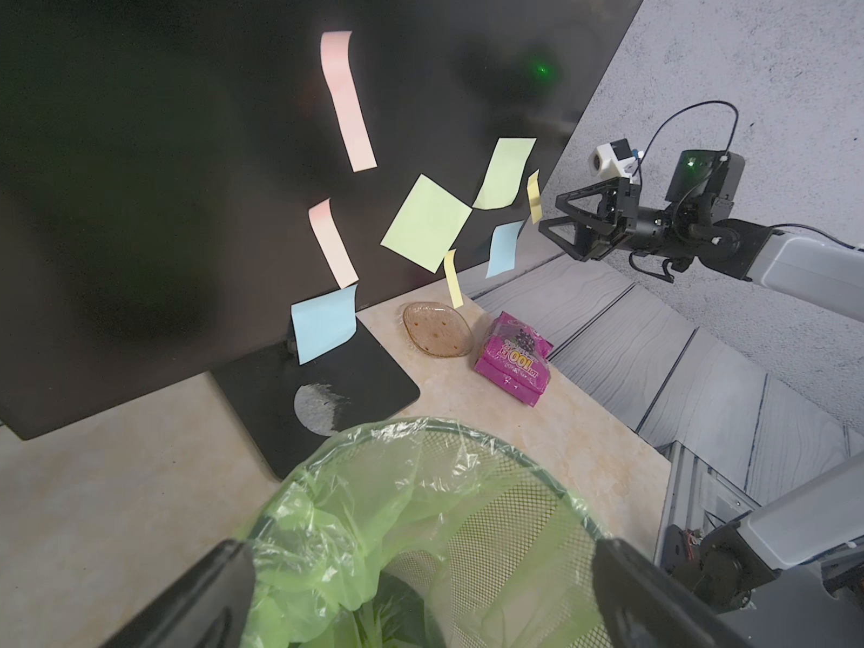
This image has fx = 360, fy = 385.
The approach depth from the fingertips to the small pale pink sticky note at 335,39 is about 18.8 cm.
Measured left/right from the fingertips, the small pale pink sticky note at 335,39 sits 3.9 cm left.
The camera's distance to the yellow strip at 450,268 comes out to 46.9 cm.
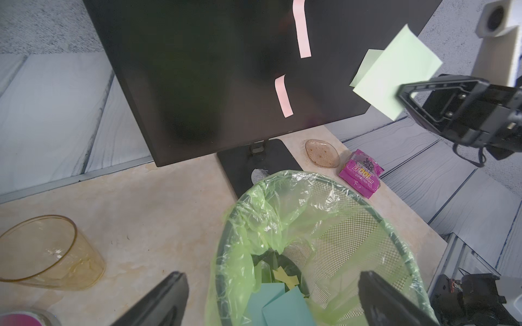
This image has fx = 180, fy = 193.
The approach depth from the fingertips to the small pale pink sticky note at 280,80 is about 28.1 cm.
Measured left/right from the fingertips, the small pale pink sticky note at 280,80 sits 2.8 cm right.
